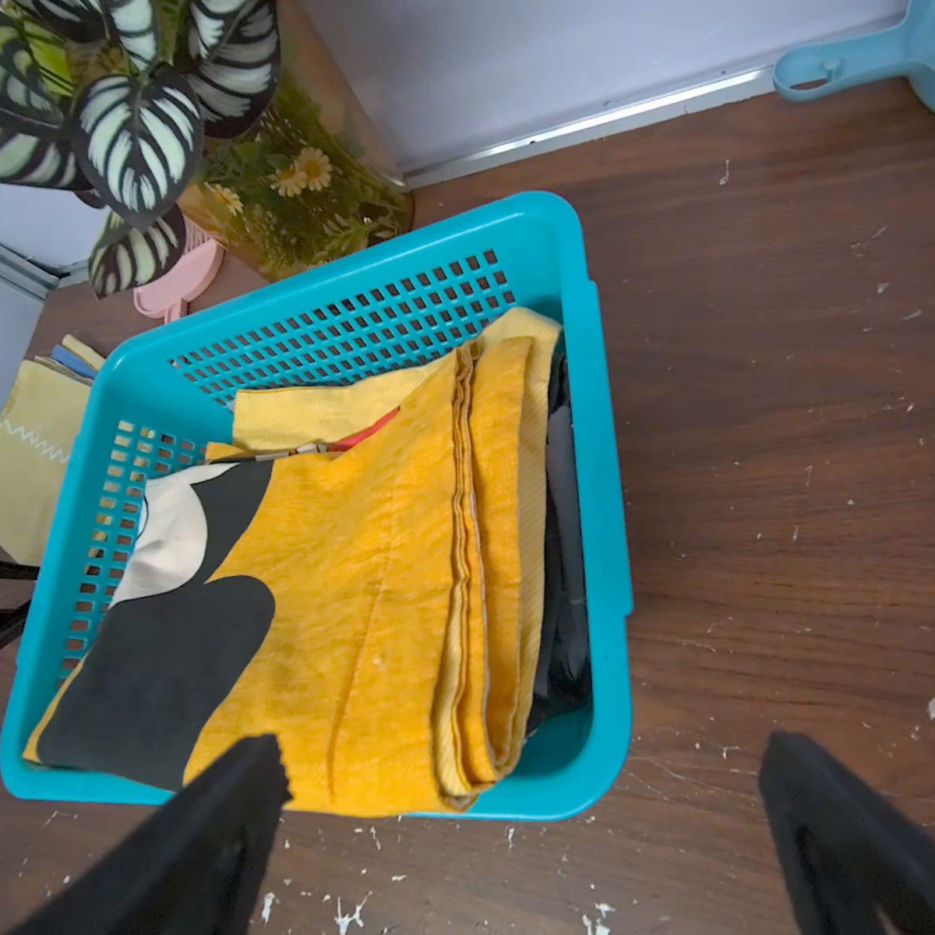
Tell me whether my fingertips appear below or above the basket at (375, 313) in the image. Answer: In the image, the fingertips are below the basket at (375, 313).
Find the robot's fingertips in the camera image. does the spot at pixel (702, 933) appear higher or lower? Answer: The spot at pixel (702, 933) is lower in the camera image.
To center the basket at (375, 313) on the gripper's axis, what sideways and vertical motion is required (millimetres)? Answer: It's 71 mm to the left and 23 mm up in the gripper's frame.
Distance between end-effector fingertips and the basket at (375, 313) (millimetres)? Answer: That's about 276 mm.
